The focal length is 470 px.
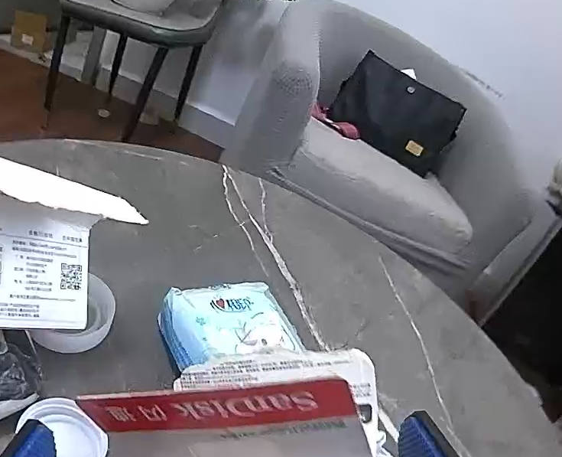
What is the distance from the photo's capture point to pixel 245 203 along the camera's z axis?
0.326m

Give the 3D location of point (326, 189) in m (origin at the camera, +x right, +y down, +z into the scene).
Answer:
(0.095, -0.083, 0.986)

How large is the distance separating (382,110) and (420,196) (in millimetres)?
281

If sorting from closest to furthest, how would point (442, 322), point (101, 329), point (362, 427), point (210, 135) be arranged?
1. point (362, 427)
2. point (101, 329)
3. point (442, 322)
4. point (210, 135)

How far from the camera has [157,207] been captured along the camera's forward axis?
27.5 centimetres

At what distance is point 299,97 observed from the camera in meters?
0.878

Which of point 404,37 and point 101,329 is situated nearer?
point 101,329

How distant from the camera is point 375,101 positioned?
1.221m

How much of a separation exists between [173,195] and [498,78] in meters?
1.439

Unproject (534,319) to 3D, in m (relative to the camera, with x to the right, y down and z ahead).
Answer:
(0.856, 0.273, 1.385)

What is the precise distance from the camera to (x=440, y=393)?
0.820 feet

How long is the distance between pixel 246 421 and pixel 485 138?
1.214 m

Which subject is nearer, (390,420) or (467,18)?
(390,420)

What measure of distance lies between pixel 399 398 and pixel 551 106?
1.519 meters

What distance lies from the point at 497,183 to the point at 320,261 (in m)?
0.915

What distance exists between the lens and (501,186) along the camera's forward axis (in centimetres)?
103.9

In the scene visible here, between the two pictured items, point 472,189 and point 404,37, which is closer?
point 472,189

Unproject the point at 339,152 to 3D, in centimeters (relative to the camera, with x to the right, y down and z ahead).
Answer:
(13.0, -16.9, 103.2)

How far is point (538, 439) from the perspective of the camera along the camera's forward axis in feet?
0.838

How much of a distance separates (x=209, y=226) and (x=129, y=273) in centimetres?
7.4

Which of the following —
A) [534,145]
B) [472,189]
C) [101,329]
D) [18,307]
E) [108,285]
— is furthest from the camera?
[534,145]

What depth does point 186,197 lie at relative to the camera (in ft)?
0.980

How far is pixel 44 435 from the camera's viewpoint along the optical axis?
9.5cm
